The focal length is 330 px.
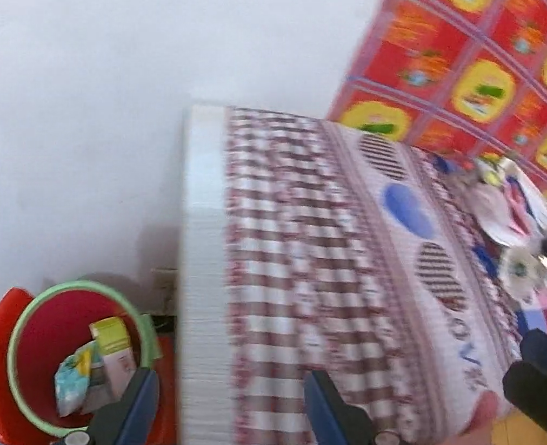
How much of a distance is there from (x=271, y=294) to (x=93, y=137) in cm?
35.1

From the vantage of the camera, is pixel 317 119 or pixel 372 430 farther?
pixel 317 119

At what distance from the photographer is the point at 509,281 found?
1.163ft

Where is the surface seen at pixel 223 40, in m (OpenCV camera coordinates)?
(-0.050, -0.218, 0.348)

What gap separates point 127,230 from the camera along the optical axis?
0.58 metres

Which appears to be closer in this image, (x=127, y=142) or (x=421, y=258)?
(x=421, y=258)

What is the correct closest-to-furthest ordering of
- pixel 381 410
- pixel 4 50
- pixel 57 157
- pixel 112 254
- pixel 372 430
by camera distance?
pixel 372 430 → pixel 381 410 → pixel 4 50 → pixel 57 157 → pixel 112 254

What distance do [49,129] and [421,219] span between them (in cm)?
50.6

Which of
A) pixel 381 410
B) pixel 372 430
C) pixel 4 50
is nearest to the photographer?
pixel 372 430

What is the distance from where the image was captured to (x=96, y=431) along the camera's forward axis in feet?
0.23

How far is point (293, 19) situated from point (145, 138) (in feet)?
0.84

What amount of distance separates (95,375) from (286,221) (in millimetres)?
494

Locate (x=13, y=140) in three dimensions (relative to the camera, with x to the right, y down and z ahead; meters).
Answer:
(-0.371, -0.145, 0.371)

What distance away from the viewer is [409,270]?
316mm

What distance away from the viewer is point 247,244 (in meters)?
0.28

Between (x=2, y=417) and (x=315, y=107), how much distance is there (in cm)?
67.0

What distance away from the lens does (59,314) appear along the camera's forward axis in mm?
482

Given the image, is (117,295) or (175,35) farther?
(117,295)

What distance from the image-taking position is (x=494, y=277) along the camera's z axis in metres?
0.37

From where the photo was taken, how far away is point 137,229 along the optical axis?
1.921 feet

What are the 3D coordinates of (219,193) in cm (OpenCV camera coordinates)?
(-4.9, -2.7, 30.3)

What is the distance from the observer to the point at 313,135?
407 mm

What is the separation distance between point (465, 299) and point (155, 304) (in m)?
0.72
